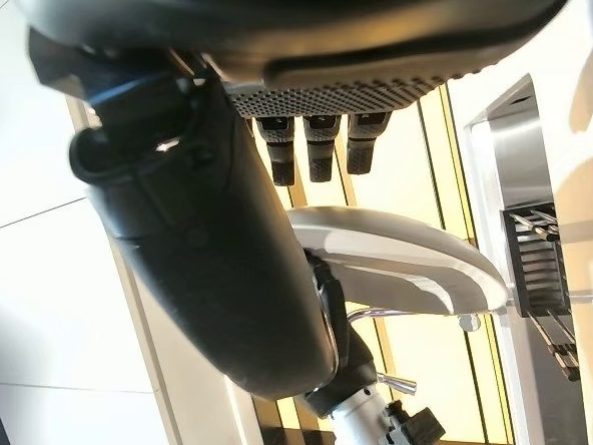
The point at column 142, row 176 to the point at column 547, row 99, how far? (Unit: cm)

Straight line: 25.6 cm.

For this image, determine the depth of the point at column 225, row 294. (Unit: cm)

It's about 6.0 cm away.

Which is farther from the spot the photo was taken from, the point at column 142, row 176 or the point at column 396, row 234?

The point at column 396, row 234 is more distant.

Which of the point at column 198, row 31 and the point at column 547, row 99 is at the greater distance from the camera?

The farther one is the point at column 547, row 99.

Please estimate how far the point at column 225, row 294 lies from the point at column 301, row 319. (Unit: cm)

The distance is about 2.1 cm.

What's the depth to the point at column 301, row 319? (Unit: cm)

Depth: 7.1 cm.

